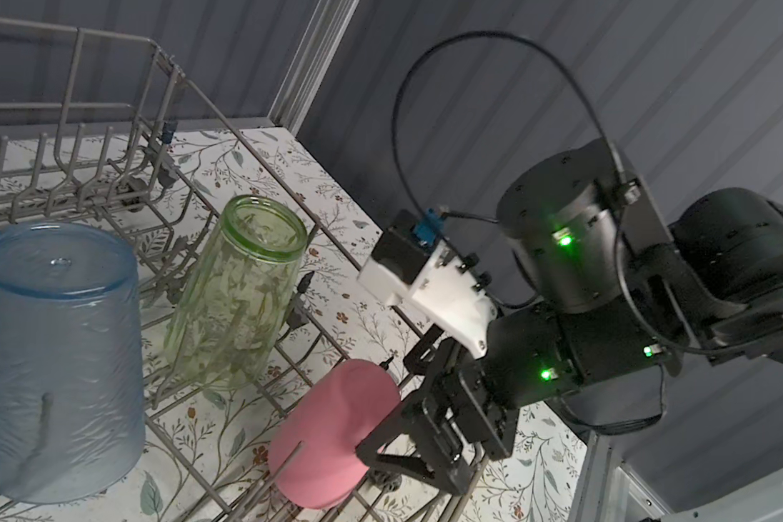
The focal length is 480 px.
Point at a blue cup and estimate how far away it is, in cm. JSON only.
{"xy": [55, 273], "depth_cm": 23.7}
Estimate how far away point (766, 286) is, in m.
0.227
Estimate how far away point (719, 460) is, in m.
0.740
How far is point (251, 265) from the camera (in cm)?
33.6
